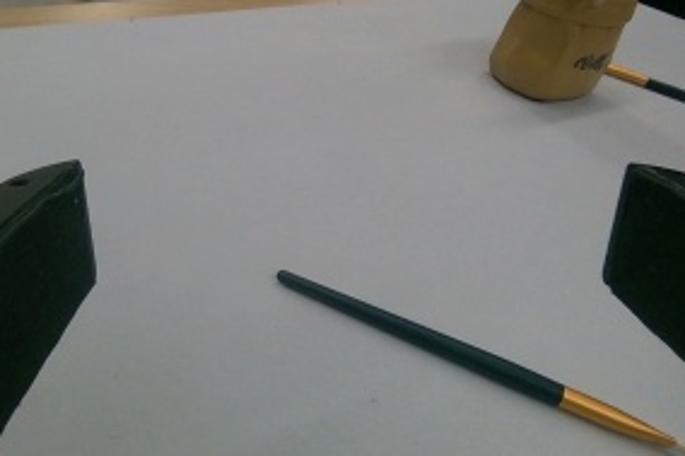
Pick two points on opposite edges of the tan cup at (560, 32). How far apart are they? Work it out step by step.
Physical size ~ 7.4 cm
Endpoints: (515, 10), (610, 58)
Size in pixels = sqrt((610 - 515)**2 + (58 - 10)**2) = 106 px
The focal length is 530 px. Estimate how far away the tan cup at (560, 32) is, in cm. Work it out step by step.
Depth = focal length * physical size / size in pixels = 530 * 7.4 / 106 = 37.0 cm
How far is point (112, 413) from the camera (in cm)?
16.2
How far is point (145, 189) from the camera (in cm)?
25.0
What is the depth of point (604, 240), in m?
0.261
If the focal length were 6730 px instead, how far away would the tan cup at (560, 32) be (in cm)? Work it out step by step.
Depth = focal length * physical size / size in pixels = 6730 * 7.4 / 106 = 469.8 cm
